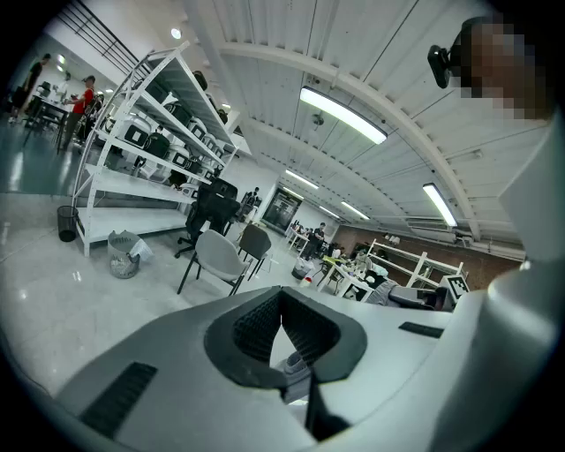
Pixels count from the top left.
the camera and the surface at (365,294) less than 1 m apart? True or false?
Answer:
false
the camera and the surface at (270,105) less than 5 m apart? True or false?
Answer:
true
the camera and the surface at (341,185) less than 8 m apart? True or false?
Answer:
true
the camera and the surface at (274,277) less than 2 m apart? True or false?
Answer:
false
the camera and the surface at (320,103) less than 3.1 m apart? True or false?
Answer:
true
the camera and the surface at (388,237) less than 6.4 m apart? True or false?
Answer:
true
